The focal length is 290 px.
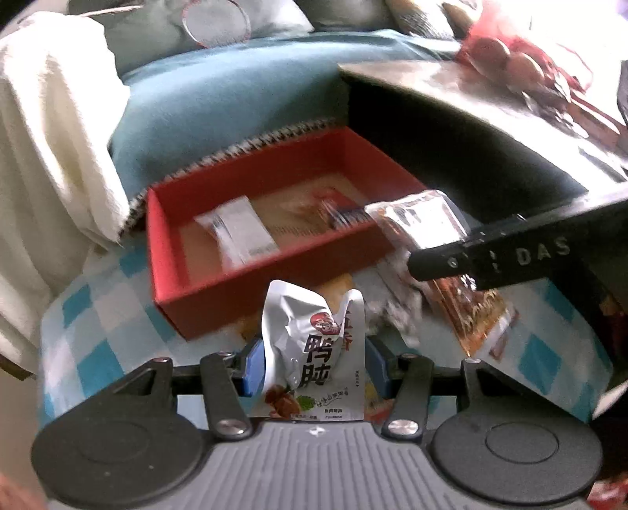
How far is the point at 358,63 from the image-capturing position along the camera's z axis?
15.32 inches

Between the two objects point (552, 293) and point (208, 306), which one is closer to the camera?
point (208, 306)

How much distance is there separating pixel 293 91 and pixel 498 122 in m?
0.28

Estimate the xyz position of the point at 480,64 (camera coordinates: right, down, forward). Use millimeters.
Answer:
(315, -396, 388)

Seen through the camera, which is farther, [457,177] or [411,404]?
[457,177]

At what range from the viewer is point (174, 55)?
0.56 m

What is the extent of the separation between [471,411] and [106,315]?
0.35 metres

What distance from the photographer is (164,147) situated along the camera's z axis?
289 millimetres

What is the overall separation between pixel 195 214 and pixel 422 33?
123.7 cm

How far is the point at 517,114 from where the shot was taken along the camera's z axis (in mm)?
290

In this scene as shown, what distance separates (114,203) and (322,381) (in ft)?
0.92

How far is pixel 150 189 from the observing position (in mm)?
302

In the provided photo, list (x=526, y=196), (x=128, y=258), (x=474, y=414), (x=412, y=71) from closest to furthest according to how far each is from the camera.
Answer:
(x=474, y=414) < (x=526, y=196) < (x=128, y=258) < (x=412, y=71)

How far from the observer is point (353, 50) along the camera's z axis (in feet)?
1.42

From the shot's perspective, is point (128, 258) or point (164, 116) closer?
point (164, 116)

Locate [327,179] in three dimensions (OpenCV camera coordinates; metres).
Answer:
(0.017, -0.132, 0.407)

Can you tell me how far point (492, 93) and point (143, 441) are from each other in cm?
55.7

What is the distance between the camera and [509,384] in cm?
7.2

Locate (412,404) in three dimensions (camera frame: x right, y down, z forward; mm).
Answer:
(26, 36, 70)

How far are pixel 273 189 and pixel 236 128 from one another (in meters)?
0.10

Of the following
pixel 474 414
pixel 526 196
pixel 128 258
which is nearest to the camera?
pixel 474 414

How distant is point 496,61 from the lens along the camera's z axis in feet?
1.17

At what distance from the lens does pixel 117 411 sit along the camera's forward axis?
0.183ft
